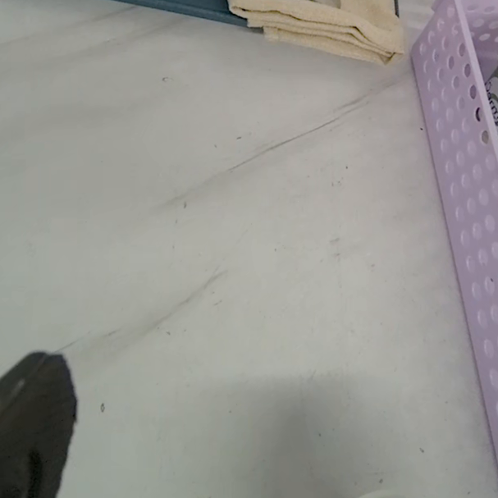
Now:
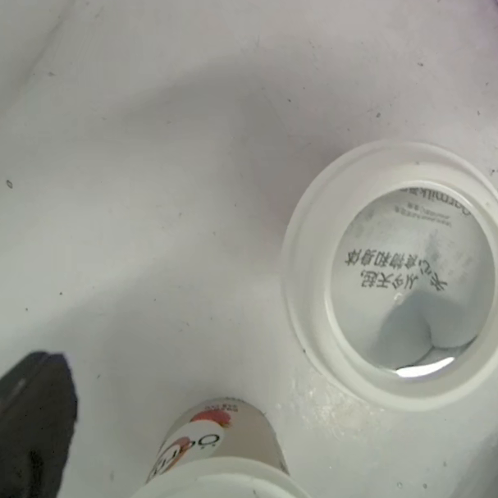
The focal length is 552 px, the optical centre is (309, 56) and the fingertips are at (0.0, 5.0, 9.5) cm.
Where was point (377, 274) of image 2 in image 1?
out of view
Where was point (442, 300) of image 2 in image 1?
out of view
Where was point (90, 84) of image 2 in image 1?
[190, 354]
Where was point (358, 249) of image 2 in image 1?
out of view
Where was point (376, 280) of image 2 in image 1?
out of view
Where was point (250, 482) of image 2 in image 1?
out of view
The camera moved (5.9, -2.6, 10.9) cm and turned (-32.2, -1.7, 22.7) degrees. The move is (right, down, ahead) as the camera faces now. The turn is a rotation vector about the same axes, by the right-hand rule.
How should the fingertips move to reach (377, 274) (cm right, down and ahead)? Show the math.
In image 1: out of view, so can't triangulate
Estimated depth ≈ 15.5 cm
Right of the camera ≈ 1.9 cm
Down from the camera ≈ 5.7 cm
From the fingertips = (right, down, depth) - fingertips = (1.9, 5.7, 15.5) - (0.0, 5.0, 9.5) = (1.9, 0.7, 6.0) cm
Between the fingers? no
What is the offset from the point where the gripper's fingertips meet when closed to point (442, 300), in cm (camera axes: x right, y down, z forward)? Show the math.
In image 1: out of view, so can't triangulate
Estimated depth ≈ 15.7 cm
Right of the camera ≈ 3.8 cm
Down from the camera ≈ 6.5 cm
From the fingertips = (right, down, depth) - fingertips = (3.8, 6.5, 15.7) - (0.0, 5.0, 9.5) = (3.8, 1.5, 6.2) cm
Between the fingers? no
